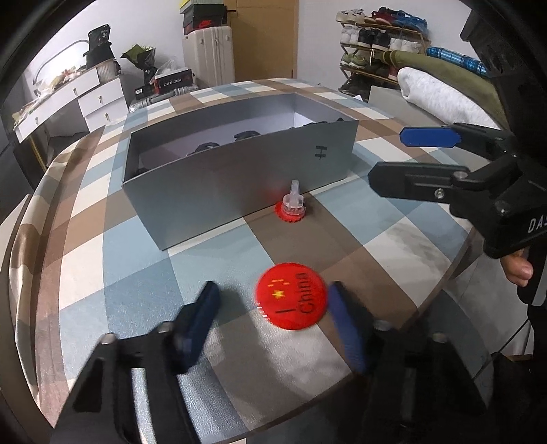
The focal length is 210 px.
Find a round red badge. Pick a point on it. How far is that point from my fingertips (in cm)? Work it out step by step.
Where the fingertips would meet: at (273, 288), depth ≈ 13.1 cm
Round red badge: at (291, 293), depth ≈ 11.7 cm
Ahead = object depth - fingertip depth = 11.7 - 13.1 = -1.4 cm
Right of the fingertips ≈ 1.0 cm
Down from the fingertips ≈ 0.0 cm
Straight-line distance = √(ahead² + right² + down²) = √((-1.4)² + 1.0² + 0.0²) = 1.7 cm
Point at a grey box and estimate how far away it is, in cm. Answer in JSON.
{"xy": [187, 195], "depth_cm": 12.4}
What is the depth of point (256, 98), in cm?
18.7
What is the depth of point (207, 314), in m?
0.095
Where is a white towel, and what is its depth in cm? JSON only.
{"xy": [422, 90], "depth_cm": 24.9}
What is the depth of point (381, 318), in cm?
11.2
